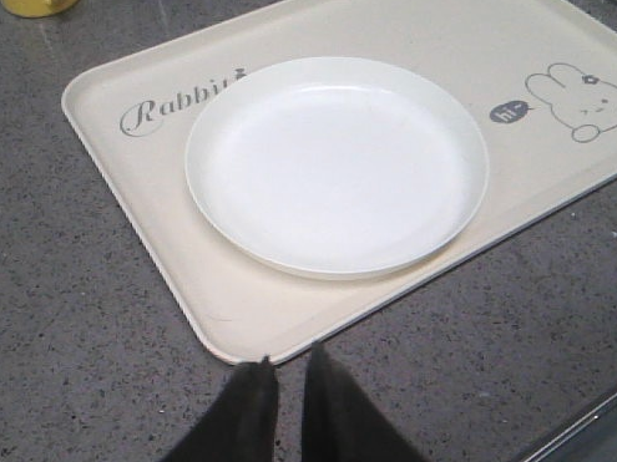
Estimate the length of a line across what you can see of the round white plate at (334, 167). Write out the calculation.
Physical size ≈ 18.1 cm
Edges: (186, 168), (487, 168)
Apparent size = 487 - 186 = 301 px
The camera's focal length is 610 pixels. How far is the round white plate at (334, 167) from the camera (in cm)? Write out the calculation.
Distance = focal length · physical size / apparent size = 610 · 18.1 / 301 = 36.7 cm
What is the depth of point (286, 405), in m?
0.299
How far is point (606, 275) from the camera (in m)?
0.342
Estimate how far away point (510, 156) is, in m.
0.394
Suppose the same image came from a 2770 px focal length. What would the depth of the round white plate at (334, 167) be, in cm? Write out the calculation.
Distance = focal length · physical size / apparent size = 2770 · 18.1 / 301 = 166.6 cm
